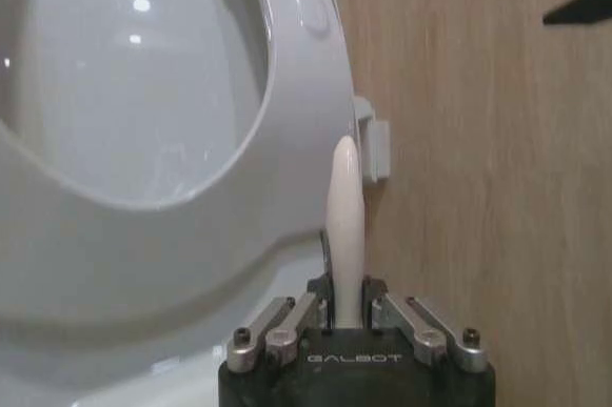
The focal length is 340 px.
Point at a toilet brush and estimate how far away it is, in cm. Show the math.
Location: (344, 225)
Edge pixels: (325, 233), (363, 232)
Size in pixels = √((363 − 325)² + (233 − 232)²) = 38 px
Physical size ≈ 2.1 cm
Depth = focal length × physical size ÷ size in pixels = 340 × 2.1 ÷ 38 = 18.8 cm
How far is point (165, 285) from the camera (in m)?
0.24
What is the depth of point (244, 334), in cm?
12.4
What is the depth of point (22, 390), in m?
0.21
